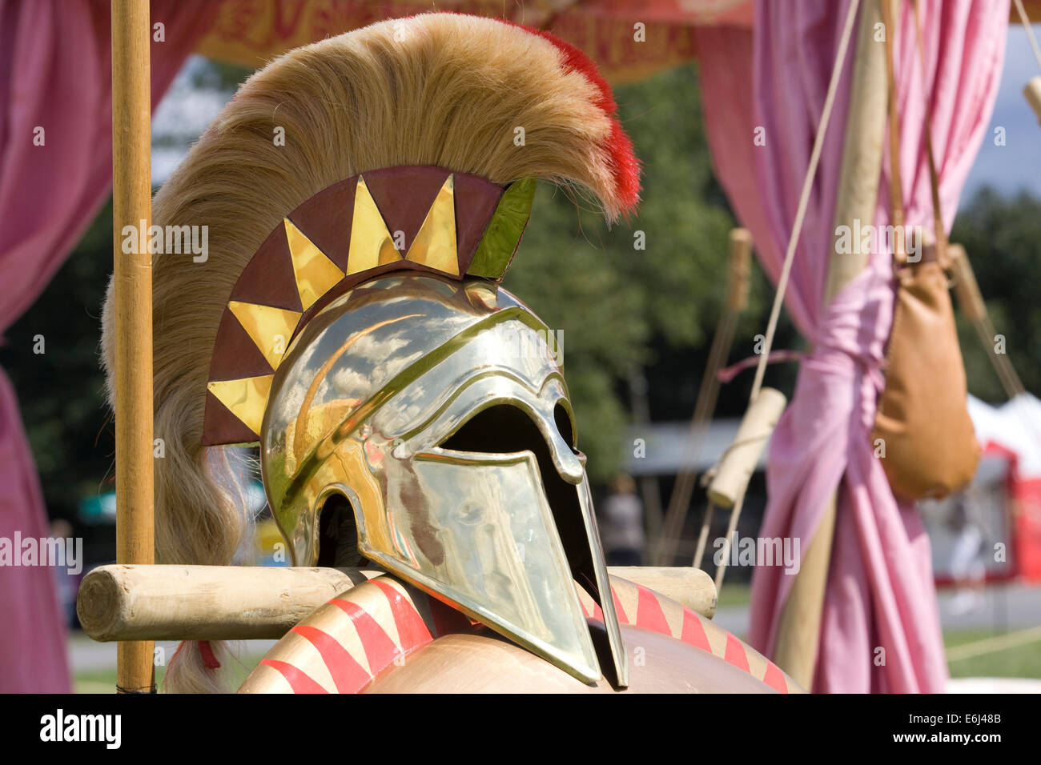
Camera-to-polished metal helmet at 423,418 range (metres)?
~1.25 metres
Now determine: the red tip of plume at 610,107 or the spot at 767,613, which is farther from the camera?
the spot at 767,613
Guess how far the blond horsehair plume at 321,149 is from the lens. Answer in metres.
~1.34 metres
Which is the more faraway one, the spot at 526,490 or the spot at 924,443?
the spot at 924,443
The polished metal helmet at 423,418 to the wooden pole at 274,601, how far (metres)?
~0.17 metres
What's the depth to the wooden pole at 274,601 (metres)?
~1.18 metres
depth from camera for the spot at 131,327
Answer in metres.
~1.25 metres
